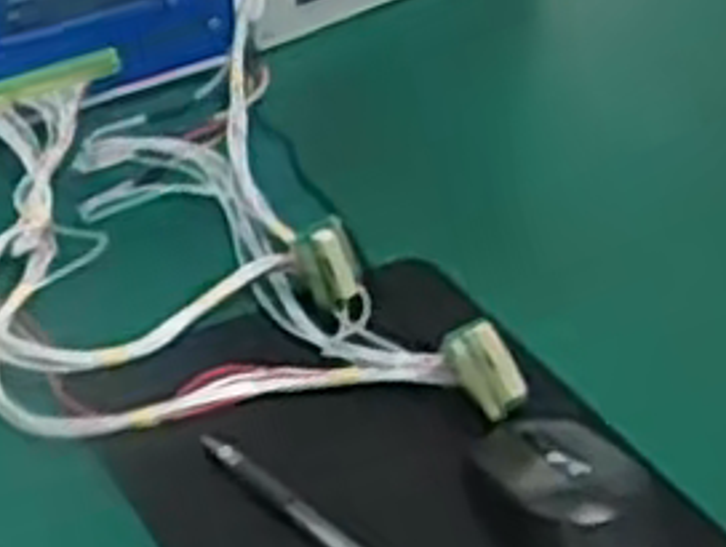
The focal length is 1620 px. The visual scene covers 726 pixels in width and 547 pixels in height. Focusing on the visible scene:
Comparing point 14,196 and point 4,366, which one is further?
point 14,196

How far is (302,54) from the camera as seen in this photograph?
0.95 metres

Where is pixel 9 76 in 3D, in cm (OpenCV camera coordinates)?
(-18.6, -10.4, 83.7)

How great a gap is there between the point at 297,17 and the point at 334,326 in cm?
27.2

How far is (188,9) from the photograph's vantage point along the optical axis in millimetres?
875

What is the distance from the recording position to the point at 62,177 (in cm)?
81.8

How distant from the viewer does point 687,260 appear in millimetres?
861

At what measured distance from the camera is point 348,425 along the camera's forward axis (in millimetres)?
682

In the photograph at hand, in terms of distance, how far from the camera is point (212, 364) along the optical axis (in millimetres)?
708

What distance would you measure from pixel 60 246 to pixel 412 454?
0.679 feet

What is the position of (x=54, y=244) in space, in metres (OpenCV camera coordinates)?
(-0.148, -0.014, 0.767)

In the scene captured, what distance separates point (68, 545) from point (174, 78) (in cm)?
33.2

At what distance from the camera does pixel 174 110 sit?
0.90 metres

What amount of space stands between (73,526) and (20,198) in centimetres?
21.5

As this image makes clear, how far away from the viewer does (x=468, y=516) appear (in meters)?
0.66

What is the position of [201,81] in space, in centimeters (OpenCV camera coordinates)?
(-9.0, -10.7, 89.3)

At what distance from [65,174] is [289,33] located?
0.631 feet

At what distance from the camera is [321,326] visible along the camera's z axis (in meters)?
0.76

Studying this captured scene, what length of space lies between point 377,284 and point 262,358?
0.300 ft
